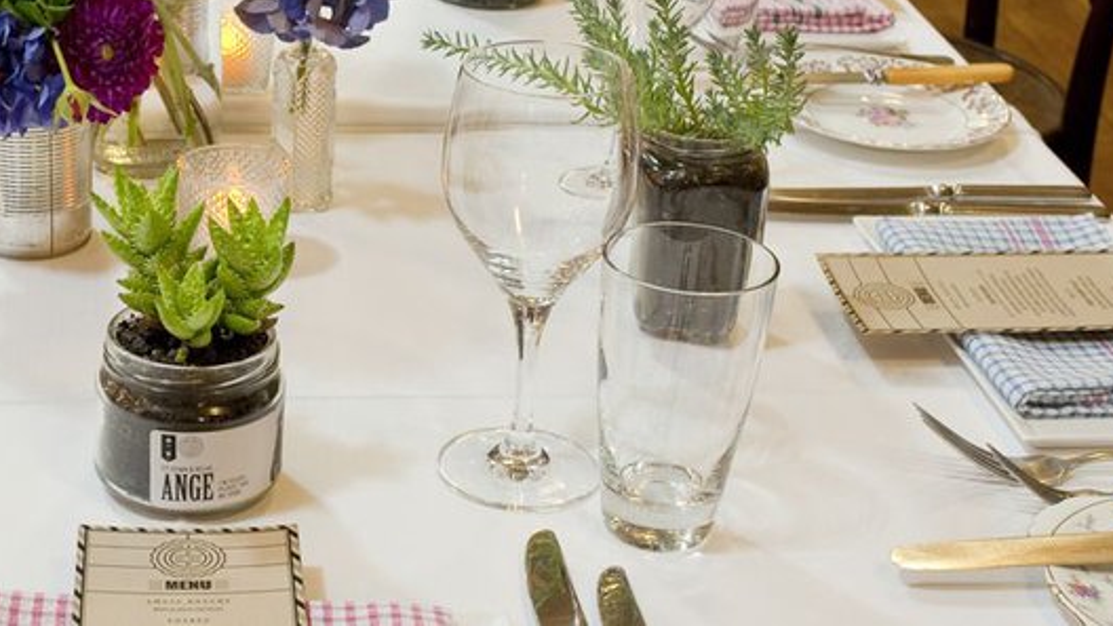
<question>How far is the clear glass tumbler located at <675, 376> from where the picture was taken (m)?</question>
<answer>1.43</answer>
<question>How far is the green foliage sprig located at <660, 70> from where the picture was taken (m)?</question>
<answer>1.61</answer>
<question>How far is the spot at <962, 464> from where the picture was taken (m)?</question>
<answer>1.53</answer>
<question>How far is the spot at <993, 287> from where the picture was taken (m)?</question>
<answer>1.64</answer>
<question>How far is the spot at <169, 304> from where the picture was taken (m)?</question>
<answer>1.44</answer>
<question>How far is the spot at <232, 355> from where the picture was taken (m)?</question>
<answer>1.45</answer>
